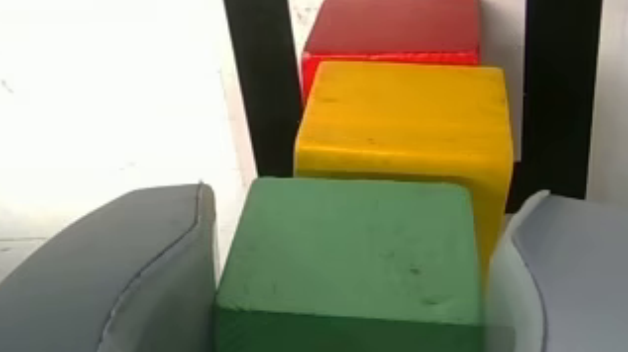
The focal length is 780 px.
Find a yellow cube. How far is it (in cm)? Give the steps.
Position in the image: (381, 119)
Edge pixels: (297, 135), (510, 173)
Apparent size = √((510 - 297)² + (173 - 135)²) = 216 px
Actual size ≈ 4.0 cm
Depth = focal length · actual size / apparent size = 780 · 4.0 / 216 = 14.4 cm
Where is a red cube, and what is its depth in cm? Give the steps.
Position in the image: (432, 30)
Edge pixels: (304, 51), (478, 15)
Apparent size = √((478 - 304)² + (51 - 15)²) = 178 px
Actual size ≈ 4.5 cm
Depth = focal length · actual size / apparent size = 780 · 4.5 / 178 = 19.7 cm
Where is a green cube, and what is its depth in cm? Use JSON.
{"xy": [349, 307], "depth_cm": 11.0}
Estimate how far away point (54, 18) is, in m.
0.232
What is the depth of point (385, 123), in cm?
15.2
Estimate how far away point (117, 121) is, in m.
0.249
